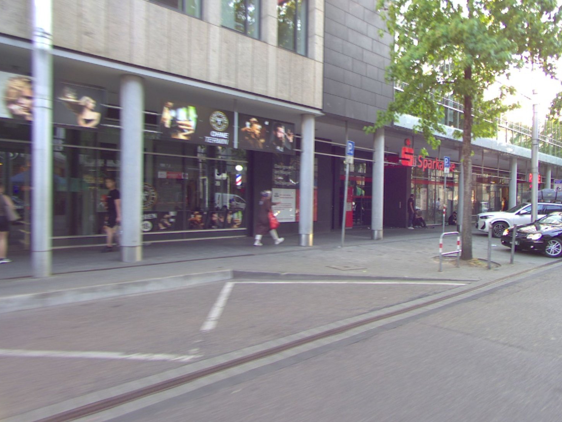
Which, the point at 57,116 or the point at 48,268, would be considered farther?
the point at 57,116

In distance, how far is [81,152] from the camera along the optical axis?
1224cm

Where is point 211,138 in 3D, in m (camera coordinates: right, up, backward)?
(-1.70, 1.73, -9.54)

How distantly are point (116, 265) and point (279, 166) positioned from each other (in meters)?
7.80

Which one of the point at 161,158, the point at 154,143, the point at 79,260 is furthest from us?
the point at 161,158

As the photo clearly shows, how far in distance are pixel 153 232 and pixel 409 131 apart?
1007 cm

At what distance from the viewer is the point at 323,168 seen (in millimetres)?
15884

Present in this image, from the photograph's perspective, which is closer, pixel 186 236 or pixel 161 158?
pixel 186 236

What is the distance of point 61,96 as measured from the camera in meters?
7.53

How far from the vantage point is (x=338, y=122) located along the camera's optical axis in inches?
516

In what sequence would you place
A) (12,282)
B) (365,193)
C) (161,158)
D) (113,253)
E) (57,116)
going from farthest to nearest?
(365,193) → (161,158) → (113,253) → (57,116) → (12,282)

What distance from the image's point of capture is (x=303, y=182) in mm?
11461

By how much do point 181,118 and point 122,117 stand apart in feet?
4.42

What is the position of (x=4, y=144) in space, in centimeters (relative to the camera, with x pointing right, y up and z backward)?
(-663, 155, -963)

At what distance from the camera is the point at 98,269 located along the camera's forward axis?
734 cm

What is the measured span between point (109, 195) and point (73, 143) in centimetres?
411

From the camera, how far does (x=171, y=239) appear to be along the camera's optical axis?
12.3 m

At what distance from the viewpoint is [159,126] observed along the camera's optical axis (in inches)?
342

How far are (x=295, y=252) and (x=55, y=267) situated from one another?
5295 millimetres

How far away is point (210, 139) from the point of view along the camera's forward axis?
30.8ft

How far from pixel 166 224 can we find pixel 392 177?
12965 millimetres

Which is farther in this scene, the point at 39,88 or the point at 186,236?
the point at 186,236

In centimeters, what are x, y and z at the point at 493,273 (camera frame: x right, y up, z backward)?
(473, -134, -826)
